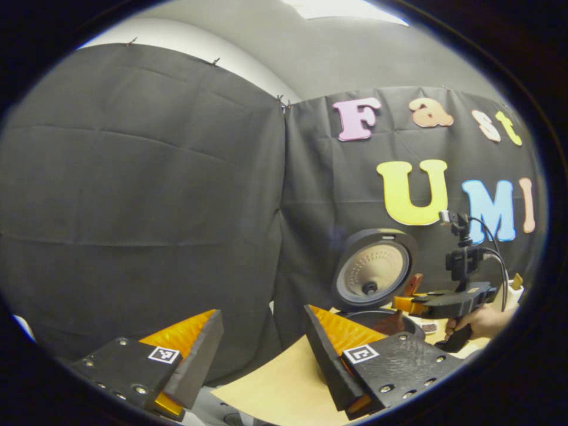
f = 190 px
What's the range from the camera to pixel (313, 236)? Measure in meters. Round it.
0.95 m.

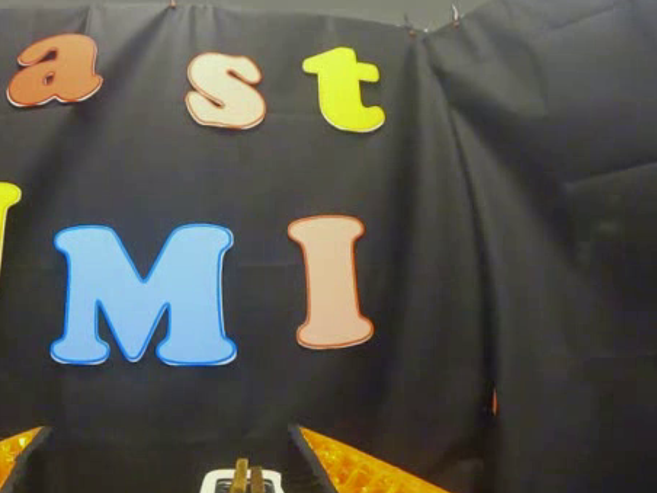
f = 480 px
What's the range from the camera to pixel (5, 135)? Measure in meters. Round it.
0.82 m.

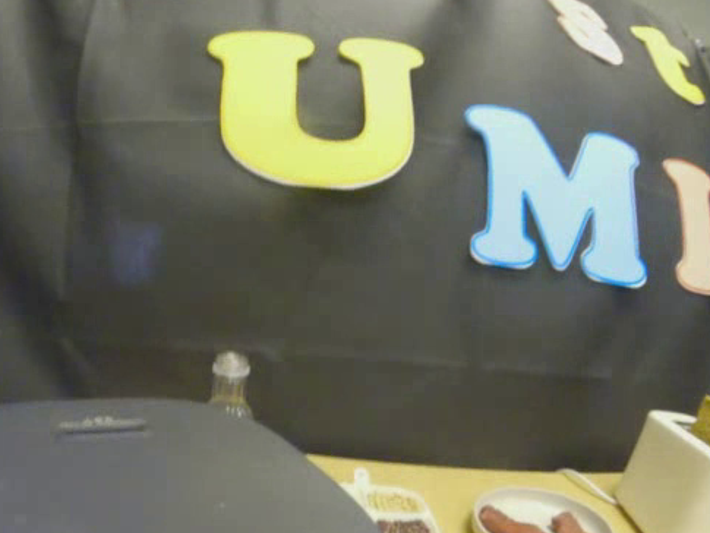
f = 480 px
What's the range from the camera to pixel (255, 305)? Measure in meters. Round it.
0.69 m.

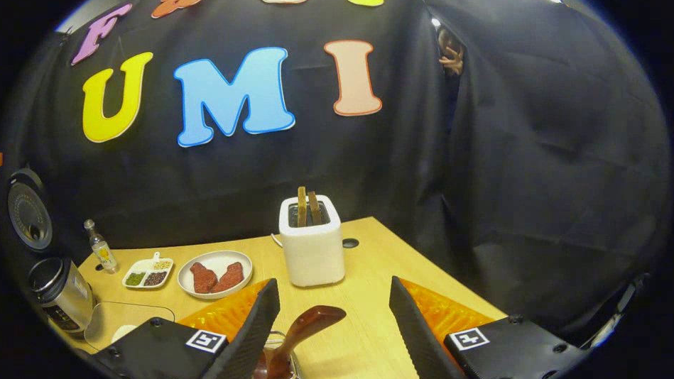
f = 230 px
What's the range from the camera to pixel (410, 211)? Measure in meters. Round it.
0.84 m.

